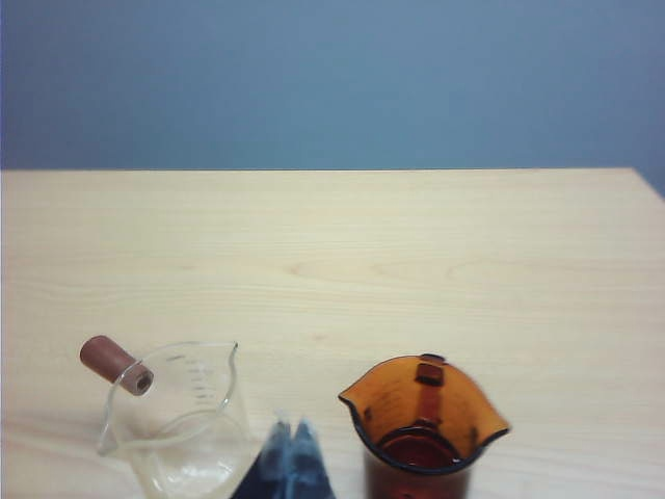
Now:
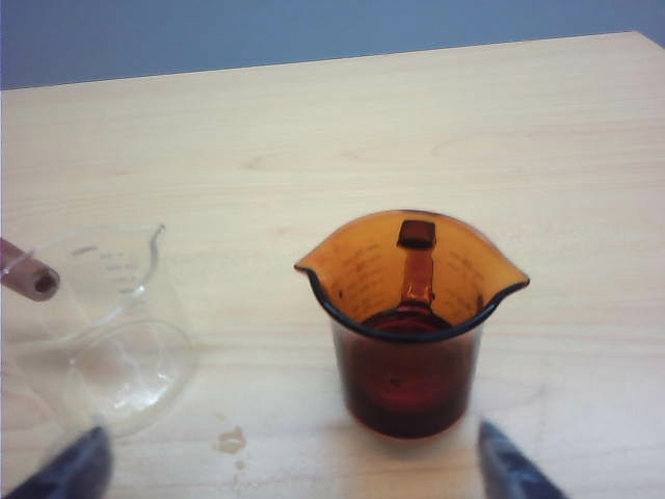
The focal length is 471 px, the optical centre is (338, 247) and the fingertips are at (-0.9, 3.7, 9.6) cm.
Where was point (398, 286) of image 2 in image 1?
[413, 410]
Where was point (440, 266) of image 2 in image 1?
[445, 401]
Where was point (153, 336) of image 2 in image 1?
[217, 429]
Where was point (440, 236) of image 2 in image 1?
[446, 379]
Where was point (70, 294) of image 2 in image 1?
[158, 389]
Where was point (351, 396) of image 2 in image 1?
[373, 496]
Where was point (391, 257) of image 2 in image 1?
[409, 389]
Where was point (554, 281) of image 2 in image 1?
[538, 408]
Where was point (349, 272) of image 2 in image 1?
[377, 400]
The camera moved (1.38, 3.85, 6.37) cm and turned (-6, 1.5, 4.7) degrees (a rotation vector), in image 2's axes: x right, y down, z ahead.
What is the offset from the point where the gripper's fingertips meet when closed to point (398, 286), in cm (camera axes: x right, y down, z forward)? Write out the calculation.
Match in image 1: (413, 410)
Lens distortion: small
Without the rotation = (413, 410) rotated by (6, -1.5, -4.7) degrees = (409, 350)
Shift in y = 350 - 286 = 64 px
Pixels from centre = 350 - 247 = 103 px
Depth = (focal length × move down - pixels from centre × move ahead) / shift = (471 × 3.85 - 103 × 6.37) / 64 = (1813.35 - 656.11) / 64 = 1157.24 / 64 = 18.1 cm
Right of the camera = (x - centre x) × depth / focal length = (398 - 338) × 18.1 / 471 = 2.3 cm
Down from the camera = (y - centre y) × depth / focal length = (286 - 247) × 18.1 / 471 = 1.5 cm
Offset = (right, down, depth) - fingertips = (2.3, 1.5, 18.1) - (-0.9, 3.7, 9.6) = (3.2, -2.2, 8.5) cm
Between the fingers? no
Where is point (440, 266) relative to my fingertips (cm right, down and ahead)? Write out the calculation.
Match in image 1: (445, 401)
Lens distortion: small
Without the rotation = (445, 401) rotated by (6, -1.5, -4.7) degrees = (439, 339)
Shift in y = 339 - 266 = 73 px
Pixels from centre = 339 - 247 = 92 px
Depth = (focal length × move down - pixels from centre × move ahead) / shift = (471 × 3.85 - 92 × 6.37) / 73 = (1813.35 - 586.04) / 73 = 1227.31 / 73 = 16.8 cm
Right of the camera = (x - centre x) × depth / focal length = (440 - 338) × 16.8 / 471 = 3.6 cm
Down from the camera = (y - centre y) × depth / focal length = (266 - 247) × 16.8 / 471 = 0.7 cm
Offset = (right, down, depth) - fingertips = (3.6, 0.7, 16.8) - (-0.9, 3.7, 9.6) = (4.5, -3.0, 7.2) cm
Between the fingers? no
